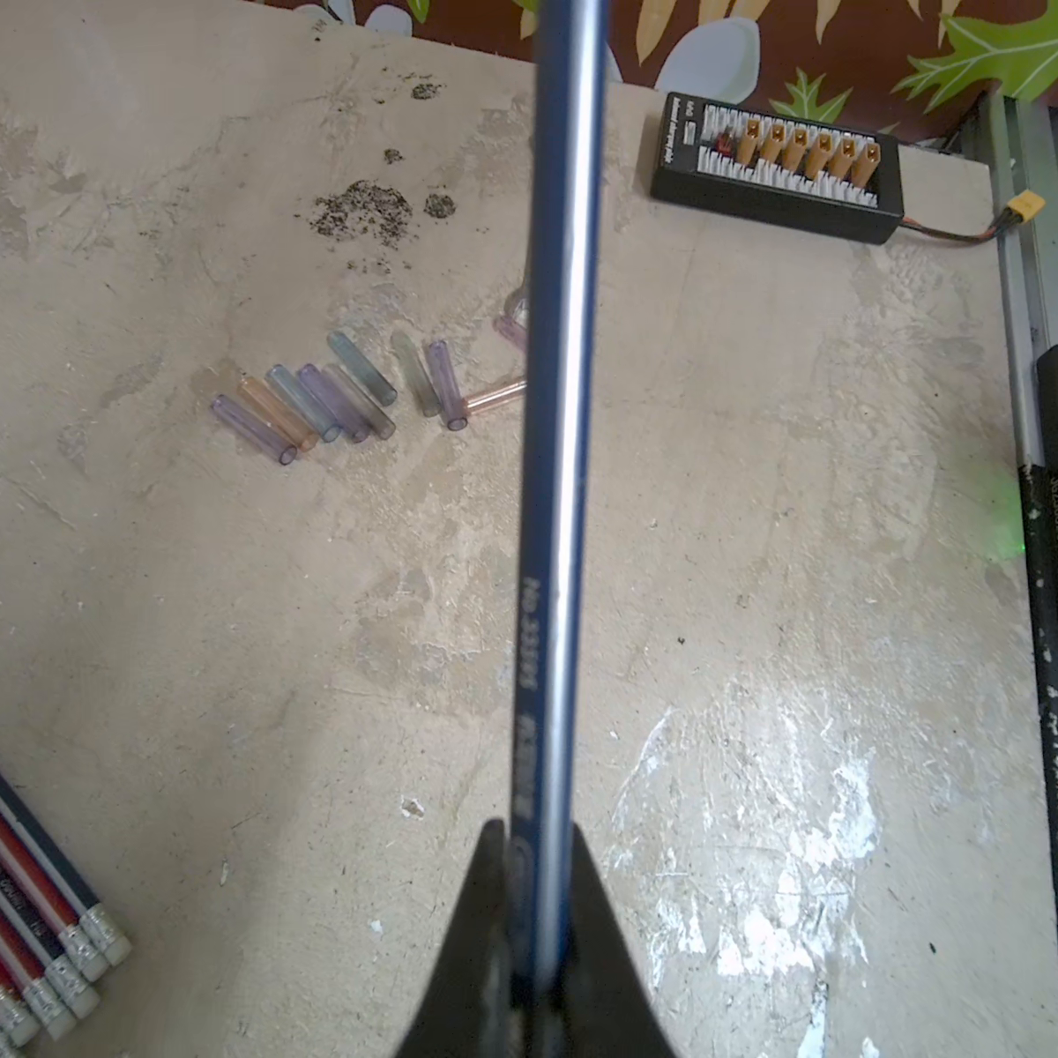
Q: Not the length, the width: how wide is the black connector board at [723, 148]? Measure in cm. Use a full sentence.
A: The real width of the black connector board at [723, 148] is roughly 6.5 cm.
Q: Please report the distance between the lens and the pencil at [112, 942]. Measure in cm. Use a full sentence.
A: The camera is separated from the pencil at [112, 942] by 20.9 cm.
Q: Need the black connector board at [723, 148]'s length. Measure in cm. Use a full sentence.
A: The estimated length of the black connector board at [723, 148] is 14.2 cm.
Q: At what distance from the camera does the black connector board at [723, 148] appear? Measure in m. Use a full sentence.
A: The black connector board at [723, 148] is at a depth of 0.349 m.
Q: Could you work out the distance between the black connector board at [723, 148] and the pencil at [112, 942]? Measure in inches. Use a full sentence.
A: The Euclidean distance from the black connector board at [723, 148] to the pencil at [112, 942] measures 17.9 in.
